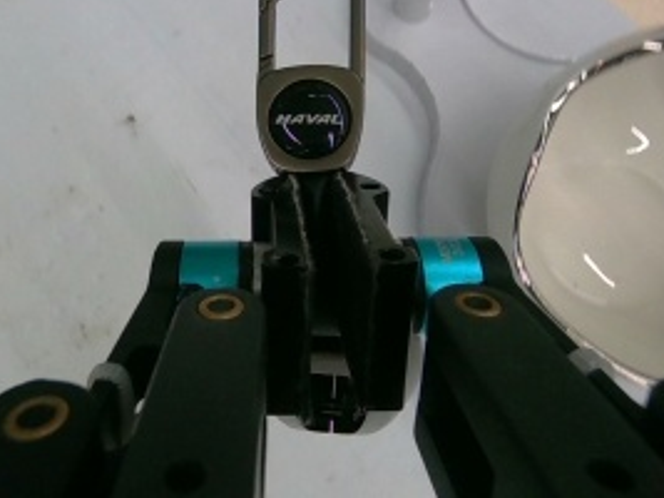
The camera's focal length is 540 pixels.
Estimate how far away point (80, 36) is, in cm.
31.6
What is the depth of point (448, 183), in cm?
26.3
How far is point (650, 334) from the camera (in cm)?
23.2
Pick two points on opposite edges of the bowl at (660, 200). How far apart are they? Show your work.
True span ~ 12.8 cm
Edges: (637, 33), (637, 384)
Span in pixels = 384 - 33 = 351 px
